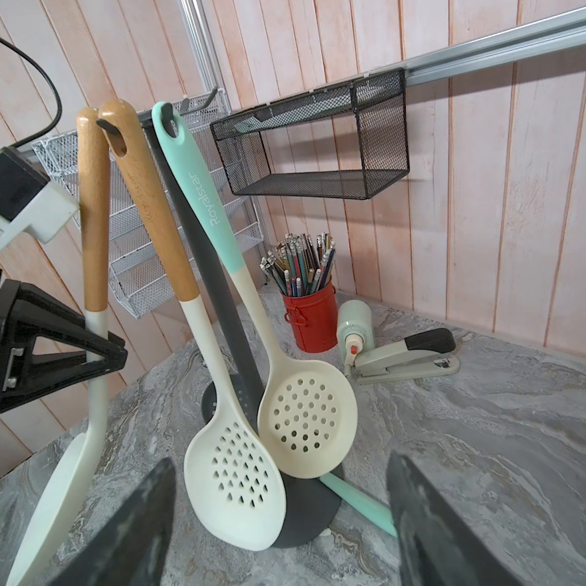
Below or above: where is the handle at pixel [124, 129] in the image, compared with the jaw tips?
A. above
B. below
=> A
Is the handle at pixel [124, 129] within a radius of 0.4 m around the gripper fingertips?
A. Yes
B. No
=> A
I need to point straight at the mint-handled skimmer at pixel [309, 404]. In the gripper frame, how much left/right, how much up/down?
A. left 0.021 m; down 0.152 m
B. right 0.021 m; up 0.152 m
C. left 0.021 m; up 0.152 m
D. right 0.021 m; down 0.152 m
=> D
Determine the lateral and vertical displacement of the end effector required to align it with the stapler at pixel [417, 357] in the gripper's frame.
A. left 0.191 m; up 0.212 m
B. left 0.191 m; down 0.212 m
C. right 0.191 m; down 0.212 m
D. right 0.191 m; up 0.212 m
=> C
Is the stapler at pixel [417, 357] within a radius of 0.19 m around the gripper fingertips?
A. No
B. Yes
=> A
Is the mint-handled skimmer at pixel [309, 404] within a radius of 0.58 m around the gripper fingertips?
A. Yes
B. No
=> A
